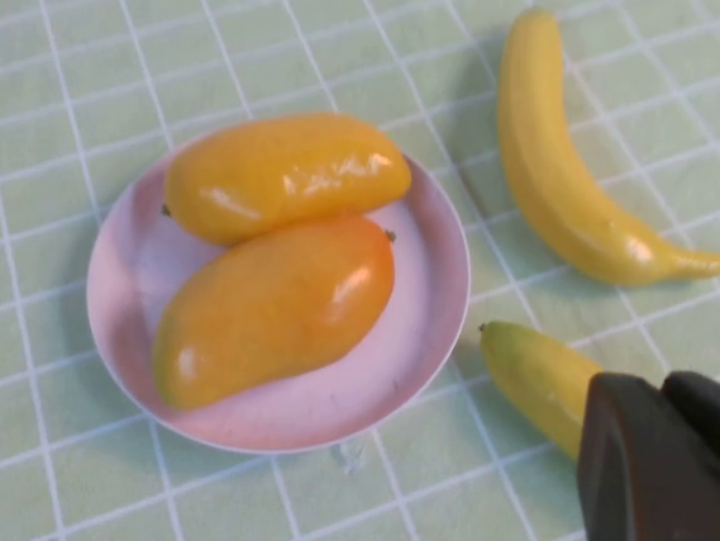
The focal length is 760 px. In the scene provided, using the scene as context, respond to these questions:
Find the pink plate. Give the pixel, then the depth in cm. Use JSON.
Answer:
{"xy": [380, 381], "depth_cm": 35.6}

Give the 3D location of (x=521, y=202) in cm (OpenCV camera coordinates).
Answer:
(8.0, -3.4, 37.9)

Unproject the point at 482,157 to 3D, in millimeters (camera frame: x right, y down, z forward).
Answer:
(66, -61, 414)

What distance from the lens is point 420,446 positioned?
1.124 ft

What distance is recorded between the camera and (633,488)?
81 mm

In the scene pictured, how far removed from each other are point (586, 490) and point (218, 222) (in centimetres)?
25.9

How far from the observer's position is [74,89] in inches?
17.37

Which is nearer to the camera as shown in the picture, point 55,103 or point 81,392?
point 81,392

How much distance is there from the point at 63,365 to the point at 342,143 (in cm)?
16.9

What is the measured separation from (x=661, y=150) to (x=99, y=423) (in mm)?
316

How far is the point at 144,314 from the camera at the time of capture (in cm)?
37.4

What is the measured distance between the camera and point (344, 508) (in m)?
0.33

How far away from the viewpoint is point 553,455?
339 millimetres

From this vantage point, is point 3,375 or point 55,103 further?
point 55,103

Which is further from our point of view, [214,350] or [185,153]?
[185,153]

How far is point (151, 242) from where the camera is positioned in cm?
39.0

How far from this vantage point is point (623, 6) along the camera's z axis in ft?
1.51

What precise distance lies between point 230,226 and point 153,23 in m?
0.19
